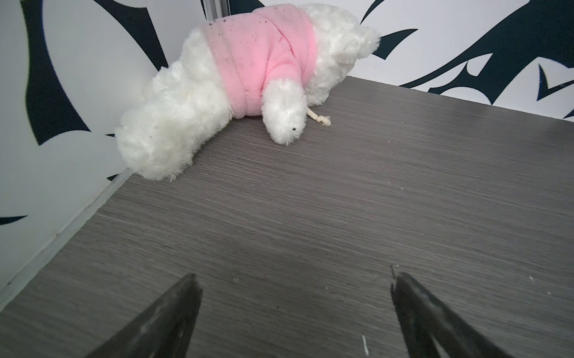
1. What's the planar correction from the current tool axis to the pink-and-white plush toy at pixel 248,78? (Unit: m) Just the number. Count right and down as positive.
(-0.047, -0.075)
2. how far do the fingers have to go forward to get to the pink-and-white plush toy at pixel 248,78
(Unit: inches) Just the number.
6.8
